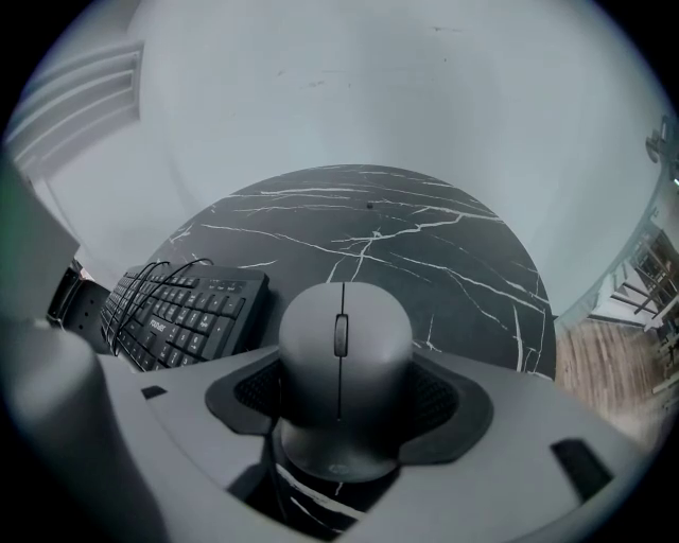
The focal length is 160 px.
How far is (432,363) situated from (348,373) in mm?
44

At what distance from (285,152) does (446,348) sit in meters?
0.726

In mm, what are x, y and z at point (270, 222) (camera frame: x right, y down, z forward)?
(-131, -86, 275)

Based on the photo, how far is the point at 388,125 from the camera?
14.33 inches

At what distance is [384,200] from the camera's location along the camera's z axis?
278mm

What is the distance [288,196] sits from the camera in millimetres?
347

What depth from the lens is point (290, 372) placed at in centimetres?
8.0

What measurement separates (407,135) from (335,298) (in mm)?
528

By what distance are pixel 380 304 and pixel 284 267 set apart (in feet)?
0.455

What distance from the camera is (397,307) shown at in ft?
0.296

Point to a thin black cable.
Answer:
(172, 275)

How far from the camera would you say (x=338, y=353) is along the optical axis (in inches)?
3.00

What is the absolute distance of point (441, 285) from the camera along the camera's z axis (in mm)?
148

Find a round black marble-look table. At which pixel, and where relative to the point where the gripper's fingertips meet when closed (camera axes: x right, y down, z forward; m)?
(424, 248), offset (0.111, -0.078, 0.079)

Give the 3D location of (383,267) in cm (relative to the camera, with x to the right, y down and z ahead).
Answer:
(4.7, -0.1, 17.3)

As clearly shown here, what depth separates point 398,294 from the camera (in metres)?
0.149

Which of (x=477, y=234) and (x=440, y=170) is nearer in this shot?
(x=477, y=234)

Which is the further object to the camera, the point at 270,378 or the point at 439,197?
the point at 439,197

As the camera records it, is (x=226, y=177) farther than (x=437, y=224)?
Yes
